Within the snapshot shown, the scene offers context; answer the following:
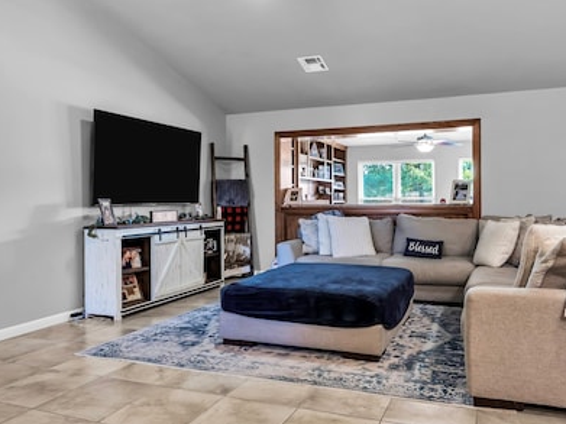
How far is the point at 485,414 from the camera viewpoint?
200 cm

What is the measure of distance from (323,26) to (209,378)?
3.24 meters

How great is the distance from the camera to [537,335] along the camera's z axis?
192 cm

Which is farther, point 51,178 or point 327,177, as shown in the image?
point 327,177

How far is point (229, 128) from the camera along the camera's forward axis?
6362mm

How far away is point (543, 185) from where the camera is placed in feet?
14.9

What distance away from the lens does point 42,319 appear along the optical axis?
4.00m

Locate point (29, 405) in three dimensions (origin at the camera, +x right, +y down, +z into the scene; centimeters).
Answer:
(-129, 101, 246)

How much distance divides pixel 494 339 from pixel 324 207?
383 centimetres

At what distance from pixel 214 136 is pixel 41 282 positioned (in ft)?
9.46

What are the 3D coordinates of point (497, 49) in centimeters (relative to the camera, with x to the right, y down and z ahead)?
(211, -160, 401)

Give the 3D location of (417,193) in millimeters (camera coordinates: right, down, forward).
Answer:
(2851, -399, 8833)

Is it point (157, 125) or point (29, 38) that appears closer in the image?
point (29, 38)

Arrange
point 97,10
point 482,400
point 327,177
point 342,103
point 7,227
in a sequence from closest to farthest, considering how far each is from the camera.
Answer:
point 482,400, point 7,227, point 97,10, point 342,103, point 327,177

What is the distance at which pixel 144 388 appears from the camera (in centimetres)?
258

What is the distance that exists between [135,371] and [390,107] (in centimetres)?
409

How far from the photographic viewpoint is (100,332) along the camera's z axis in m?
3.81

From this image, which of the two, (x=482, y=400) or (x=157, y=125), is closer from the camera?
(x=482, y=400)

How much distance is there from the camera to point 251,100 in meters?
5.84

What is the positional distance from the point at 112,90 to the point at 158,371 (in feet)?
9.71

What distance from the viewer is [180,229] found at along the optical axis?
4.86 m

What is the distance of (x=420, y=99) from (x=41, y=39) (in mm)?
3897

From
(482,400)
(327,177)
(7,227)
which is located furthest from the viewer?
(327,177)
